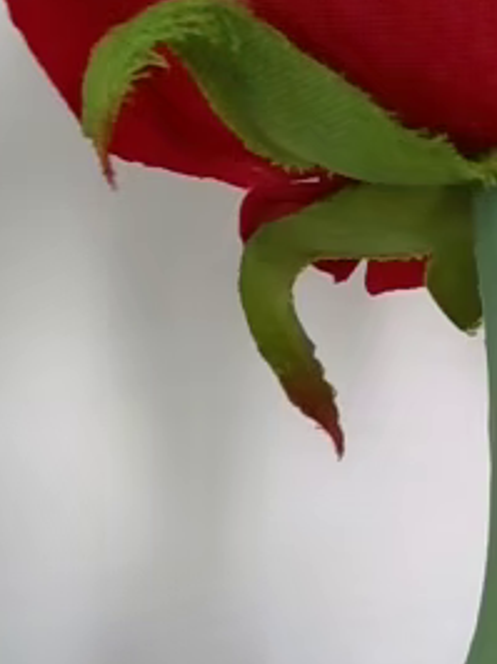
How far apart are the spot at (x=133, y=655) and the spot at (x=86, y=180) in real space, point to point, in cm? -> 7 cm
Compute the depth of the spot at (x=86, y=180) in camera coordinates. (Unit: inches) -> 6 in
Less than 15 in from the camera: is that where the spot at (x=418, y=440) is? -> Yes
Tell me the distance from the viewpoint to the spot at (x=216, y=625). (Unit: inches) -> 6 in
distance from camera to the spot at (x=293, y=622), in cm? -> 16 cm
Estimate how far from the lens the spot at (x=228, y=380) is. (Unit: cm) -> 16 cm
